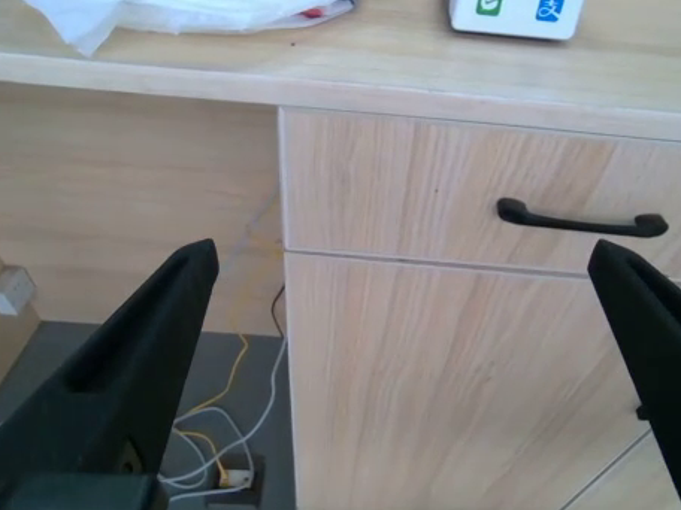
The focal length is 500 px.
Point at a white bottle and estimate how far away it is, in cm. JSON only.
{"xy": [539, 26], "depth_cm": 37.0}
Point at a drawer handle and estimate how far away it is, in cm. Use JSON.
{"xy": [648, 227], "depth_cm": 35.8}
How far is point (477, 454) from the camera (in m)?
0.677
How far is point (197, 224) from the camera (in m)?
1.066
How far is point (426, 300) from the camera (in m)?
0.446
